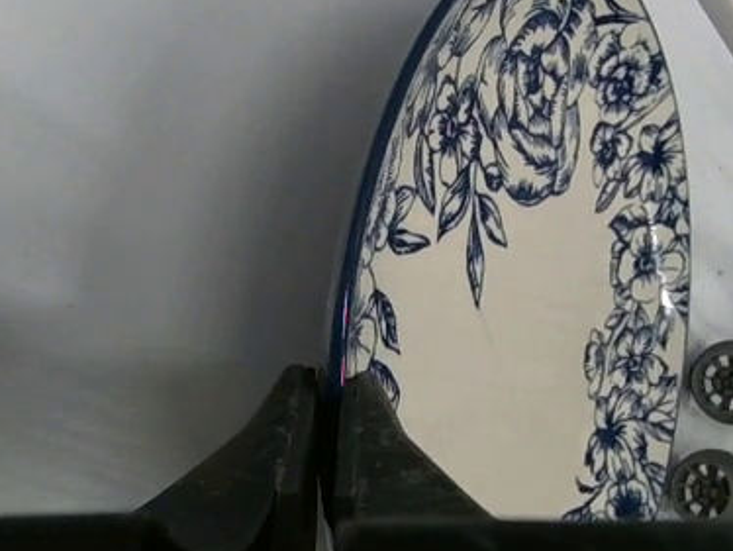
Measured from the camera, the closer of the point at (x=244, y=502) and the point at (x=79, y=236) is the point at (x=244, y=502).
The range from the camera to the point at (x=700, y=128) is 0.327 m.
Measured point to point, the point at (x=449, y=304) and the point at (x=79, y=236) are 0.096 m apart.
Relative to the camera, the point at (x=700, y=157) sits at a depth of 0.328 m.
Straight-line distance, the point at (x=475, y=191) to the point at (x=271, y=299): 0.062 m.
